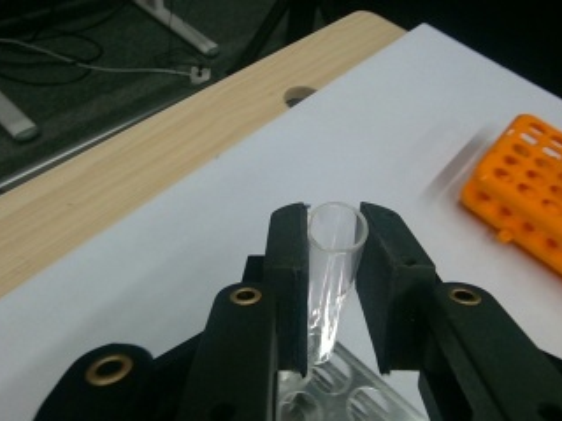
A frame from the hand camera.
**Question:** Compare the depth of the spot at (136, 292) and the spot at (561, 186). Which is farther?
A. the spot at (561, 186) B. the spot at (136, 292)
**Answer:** A

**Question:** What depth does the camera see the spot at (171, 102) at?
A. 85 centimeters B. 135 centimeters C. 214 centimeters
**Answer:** B

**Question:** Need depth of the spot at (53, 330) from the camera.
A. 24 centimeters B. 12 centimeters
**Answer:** A

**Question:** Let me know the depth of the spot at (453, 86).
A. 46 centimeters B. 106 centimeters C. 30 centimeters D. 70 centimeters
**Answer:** A

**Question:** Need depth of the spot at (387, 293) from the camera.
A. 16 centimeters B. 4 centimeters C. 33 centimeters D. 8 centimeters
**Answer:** D

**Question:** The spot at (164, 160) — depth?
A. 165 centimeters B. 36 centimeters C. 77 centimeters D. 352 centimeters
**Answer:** B

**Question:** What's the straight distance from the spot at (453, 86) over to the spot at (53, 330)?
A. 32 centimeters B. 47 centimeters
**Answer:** B

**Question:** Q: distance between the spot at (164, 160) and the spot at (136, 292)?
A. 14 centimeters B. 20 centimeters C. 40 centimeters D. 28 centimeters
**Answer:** A

